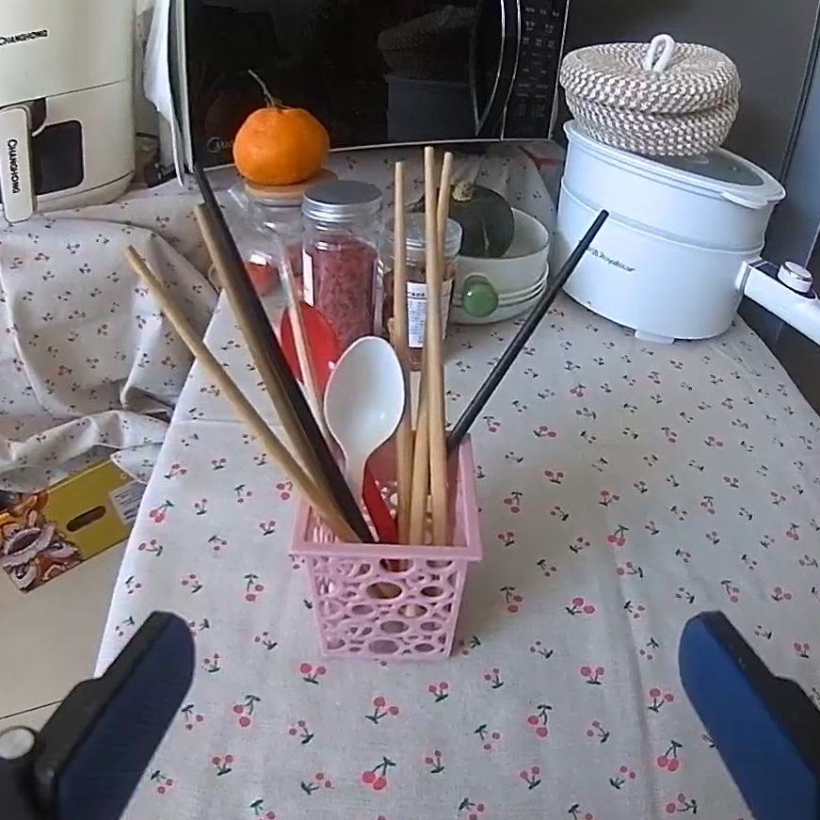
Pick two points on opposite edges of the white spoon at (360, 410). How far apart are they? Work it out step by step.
Real size ≈ 3.5 cm
Endpoints: (325, 396), (397, 425)
Size in pixels = √((397 - 325)² + (425 - 396)²) = 78 px
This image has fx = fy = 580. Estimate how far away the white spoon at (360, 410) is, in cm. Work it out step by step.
Depth = focal length · real size / size in pixels = 580 · 3.5 / 78 = 26.0 cm
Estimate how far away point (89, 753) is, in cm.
6.5
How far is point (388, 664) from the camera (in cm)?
29.4
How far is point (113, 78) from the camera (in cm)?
44.3
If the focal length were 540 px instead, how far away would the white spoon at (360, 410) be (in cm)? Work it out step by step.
Depth = focal length · real size / size in pixels = 540 · 3.5 / 78 = 24.2 cm
